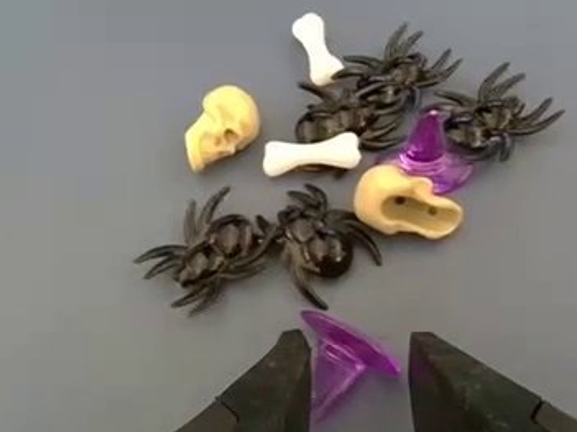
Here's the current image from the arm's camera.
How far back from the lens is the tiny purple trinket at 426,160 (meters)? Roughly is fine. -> About 0.13 meters
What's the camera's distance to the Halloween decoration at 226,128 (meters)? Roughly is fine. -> About 0.14 meters
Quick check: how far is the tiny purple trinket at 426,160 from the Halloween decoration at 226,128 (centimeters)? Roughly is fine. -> About 5 centimeters
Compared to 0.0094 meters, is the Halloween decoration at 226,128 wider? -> Yes
